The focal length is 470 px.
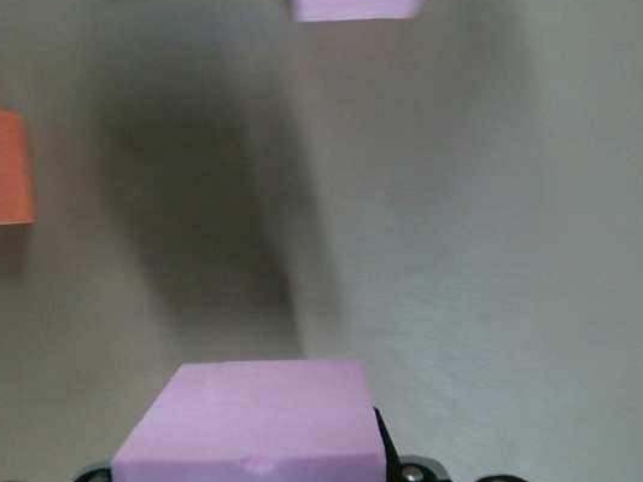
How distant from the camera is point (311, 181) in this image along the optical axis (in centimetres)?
25.3

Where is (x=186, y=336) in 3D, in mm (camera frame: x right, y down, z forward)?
(-76, 53, 257)

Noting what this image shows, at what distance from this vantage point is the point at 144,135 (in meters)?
0.253

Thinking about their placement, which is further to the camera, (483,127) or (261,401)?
(483,127)

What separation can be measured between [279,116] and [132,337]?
14.8 centimetres

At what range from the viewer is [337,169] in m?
0.253

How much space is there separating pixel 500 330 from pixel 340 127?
13.9 centimetres

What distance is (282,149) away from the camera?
0.829 feet

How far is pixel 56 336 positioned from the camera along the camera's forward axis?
257 millimetres

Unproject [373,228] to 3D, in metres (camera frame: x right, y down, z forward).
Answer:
(0.028, -0.006, 0.254)

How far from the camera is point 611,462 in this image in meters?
0.258

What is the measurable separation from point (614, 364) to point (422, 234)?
12.6 cm

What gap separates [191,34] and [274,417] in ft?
0.700

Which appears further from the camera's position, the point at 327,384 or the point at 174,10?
the point at 174,10

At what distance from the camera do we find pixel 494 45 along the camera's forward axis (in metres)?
0.250

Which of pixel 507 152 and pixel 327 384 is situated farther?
pixel 507 152

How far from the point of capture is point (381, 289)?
0.255 meters

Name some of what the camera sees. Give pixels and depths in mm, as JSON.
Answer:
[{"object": "pink cube", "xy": [246, 453], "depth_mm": 101}]
